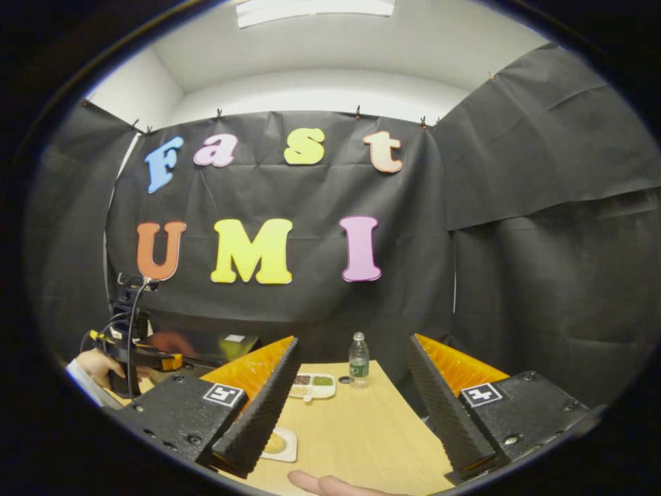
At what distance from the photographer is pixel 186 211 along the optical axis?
86.5 centimetres

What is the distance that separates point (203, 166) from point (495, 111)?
136.6cm

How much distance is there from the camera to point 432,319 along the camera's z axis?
0.926 meters

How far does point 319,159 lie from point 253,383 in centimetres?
109.3

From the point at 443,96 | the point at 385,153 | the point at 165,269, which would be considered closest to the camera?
the point at 165,269

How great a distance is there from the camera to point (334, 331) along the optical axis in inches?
35.57

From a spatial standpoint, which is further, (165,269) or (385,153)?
(385,153)

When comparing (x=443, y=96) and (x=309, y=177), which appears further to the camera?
(x=443, y=96)

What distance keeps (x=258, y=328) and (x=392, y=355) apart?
62.6 centimetres

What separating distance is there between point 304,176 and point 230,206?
1.238 ft

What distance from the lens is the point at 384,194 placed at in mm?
994

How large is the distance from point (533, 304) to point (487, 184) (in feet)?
1.843

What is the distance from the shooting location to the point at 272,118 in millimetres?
988

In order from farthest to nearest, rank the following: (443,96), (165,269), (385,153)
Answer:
(443,96)
(385,153)
(165,269)

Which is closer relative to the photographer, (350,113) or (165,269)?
(165,269)

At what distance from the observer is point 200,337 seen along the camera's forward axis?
0.592 m

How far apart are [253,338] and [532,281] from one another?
0.939 metres

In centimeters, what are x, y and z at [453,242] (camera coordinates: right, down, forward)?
(60.1, -3.6, 97.0)

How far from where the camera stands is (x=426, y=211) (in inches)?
39.55

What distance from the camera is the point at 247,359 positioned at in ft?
0.351

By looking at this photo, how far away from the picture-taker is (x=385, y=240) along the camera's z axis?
0.967 metres

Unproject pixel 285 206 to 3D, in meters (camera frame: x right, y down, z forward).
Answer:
(-0.205, -0.212, 0.968)

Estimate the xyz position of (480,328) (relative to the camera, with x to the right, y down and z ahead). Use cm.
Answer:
(61.4, 37.8, 70.4)
